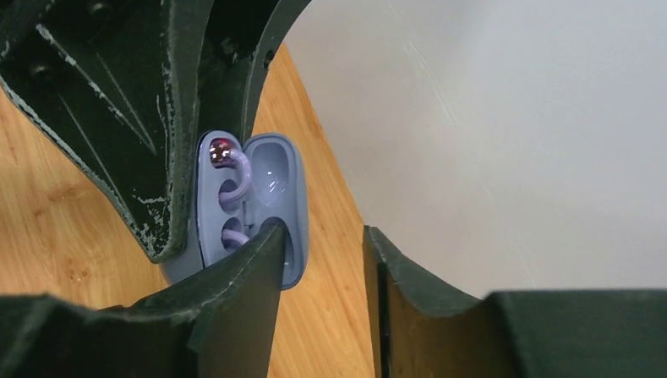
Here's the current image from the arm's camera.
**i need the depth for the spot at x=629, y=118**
37.9cm

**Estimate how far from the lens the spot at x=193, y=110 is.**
11.7cm

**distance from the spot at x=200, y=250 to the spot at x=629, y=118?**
45.2cm

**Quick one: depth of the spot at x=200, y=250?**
12.2cm

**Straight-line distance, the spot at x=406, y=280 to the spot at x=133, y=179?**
9.4cm

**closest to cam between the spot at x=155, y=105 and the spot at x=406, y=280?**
The spot at x=406, y=280

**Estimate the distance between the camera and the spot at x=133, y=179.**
12.0cm

